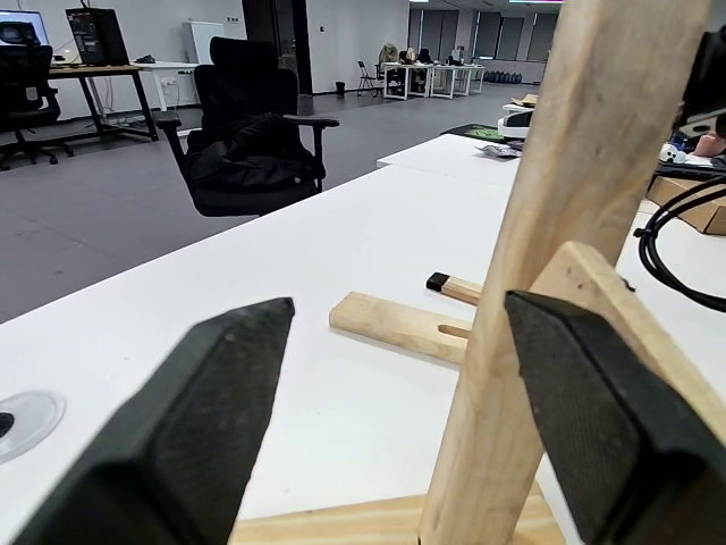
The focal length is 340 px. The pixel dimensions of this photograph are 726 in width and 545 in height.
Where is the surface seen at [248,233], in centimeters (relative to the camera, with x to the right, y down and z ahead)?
(-17.8, -7.8, 46.9)

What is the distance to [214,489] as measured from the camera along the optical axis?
63mm

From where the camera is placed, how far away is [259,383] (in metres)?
0.08

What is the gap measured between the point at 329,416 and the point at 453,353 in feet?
0.36

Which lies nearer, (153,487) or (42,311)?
(153,487)

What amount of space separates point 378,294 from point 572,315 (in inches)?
11.66

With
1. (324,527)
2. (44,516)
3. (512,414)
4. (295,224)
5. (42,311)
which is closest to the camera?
(44,516)

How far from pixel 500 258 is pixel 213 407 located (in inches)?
3.44

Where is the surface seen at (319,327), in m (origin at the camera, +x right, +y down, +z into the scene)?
(-0.055, 0.035, 0.316)

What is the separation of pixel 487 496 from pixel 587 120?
0.13 metres

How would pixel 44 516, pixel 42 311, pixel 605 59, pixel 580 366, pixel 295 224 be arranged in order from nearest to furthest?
1. pixel 44 516
2. pixel 580 366
3. pixel 605 59
4. pixel 42 311
5. pixel 295 224

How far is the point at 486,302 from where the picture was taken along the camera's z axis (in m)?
0.11

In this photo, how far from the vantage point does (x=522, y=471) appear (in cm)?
12.8

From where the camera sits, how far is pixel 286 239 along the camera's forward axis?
1.522ft

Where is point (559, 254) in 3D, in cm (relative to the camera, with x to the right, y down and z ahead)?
(5.3, -1.0, 10.0)

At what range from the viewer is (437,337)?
11.32 inches

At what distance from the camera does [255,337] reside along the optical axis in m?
0.08

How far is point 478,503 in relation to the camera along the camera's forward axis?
13.4cm

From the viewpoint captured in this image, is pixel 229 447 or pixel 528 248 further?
pixel 528 248

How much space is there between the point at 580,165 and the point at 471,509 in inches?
5.09

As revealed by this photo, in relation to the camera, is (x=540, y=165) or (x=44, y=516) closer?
(x=44, y=516)

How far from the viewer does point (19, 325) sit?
298 millimetres

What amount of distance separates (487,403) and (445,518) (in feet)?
0.20
